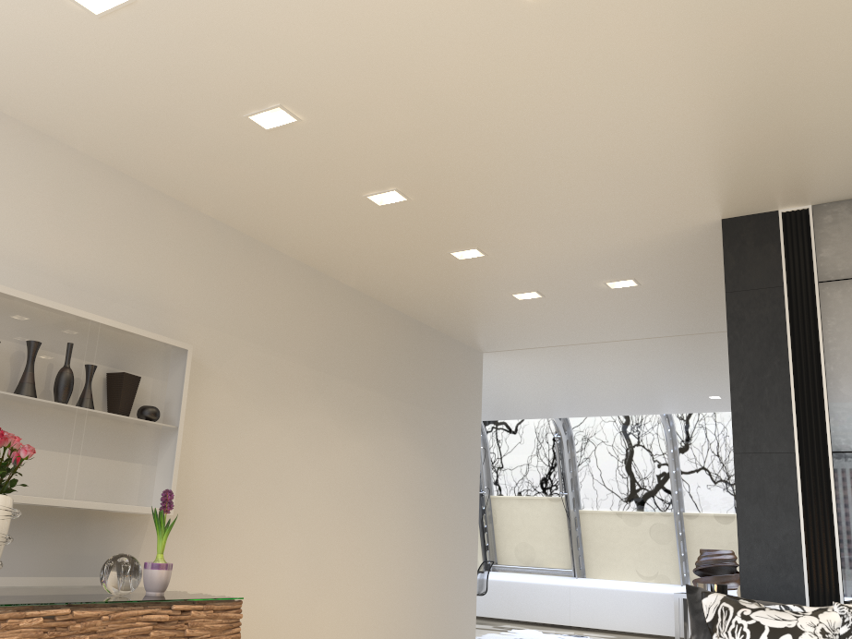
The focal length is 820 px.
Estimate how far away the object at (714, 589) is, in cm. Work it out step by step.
Opposite edges: (696, 586), (727, 585)
Physical size ~ 16.3 cm
Size in the image = sqrt((727 - 696)**2 + (586 - 585)**2) = 31 px
Depth = focal length * physical size / size in the image = 820 * 16.3 / 31 = 431.2 cm
